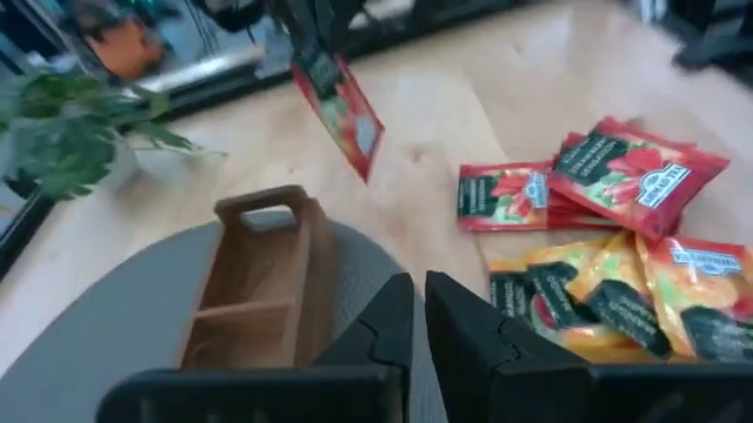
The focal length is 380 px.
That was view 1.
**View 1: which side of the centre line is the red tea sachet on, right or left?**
right

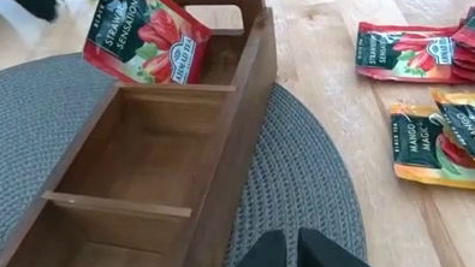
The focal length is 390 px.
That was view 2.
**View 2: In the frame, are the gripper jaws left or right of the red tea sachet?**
right

